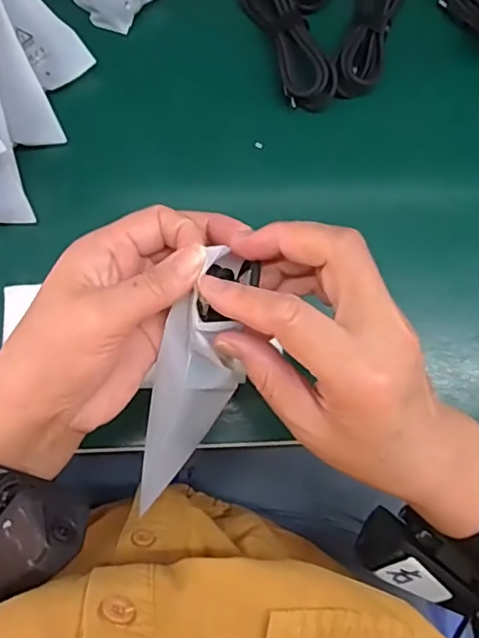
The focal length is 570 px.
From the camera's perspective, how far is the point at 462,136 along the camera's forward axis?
415 mm

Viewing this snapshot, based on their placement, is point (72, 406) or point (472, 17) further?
point (472, 17)

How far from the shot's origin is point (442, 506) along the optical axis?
10.50 inches

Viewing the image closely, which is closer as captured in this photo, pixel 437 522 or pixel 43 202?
pixel 437 522

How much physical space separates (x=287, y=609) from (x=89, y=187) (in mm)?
300

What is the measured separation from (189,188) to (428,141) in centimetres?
17.7

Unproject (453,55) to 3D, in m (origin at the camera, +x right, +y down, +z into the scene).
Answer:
(0.156, -0.193, 0.417)

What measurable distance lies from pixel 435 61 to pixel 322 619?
37.4 cm

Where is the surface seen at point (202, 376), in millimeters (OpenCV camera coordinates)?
(-19, 28, 283)

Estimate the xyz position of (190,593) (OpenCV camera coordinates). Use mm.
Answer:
(-20, 108, 232)

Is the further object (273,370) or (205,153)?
(205,153)

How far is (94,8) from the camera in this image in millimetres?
405

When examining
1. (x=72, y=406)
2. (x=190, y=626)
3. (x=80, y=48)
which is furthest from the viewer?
(x=80, y=48)

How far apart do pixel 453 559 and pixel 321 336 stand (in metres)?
0.154

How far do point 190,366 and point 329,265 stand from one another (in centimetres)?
8.8

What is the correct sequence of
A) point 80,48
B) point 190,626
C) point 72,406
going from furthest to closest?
point 80,48
point 72,406
point 190,626

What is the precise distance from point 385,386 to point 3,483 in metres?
0.170

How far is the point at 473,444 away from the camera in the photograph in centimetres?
27.7

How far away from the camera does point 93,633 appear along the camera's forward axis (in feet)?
0.694

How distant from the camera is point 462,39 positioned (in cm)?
41.8

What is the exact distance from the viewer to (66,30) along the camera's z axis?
0.385 m

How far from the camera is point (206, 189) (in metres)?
0.421

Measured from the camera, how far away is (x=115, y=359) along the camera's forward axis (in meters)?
0.254
